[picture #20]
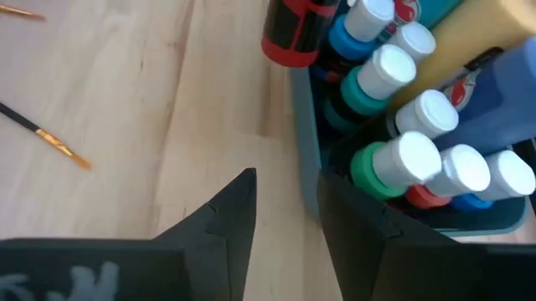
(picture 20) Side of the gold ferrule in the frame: left.
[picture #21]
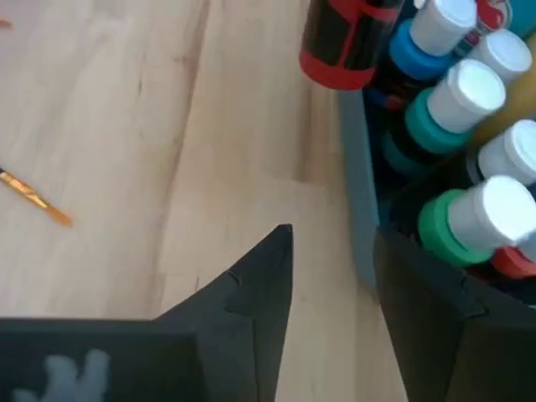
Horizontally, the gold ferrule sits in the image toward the left.
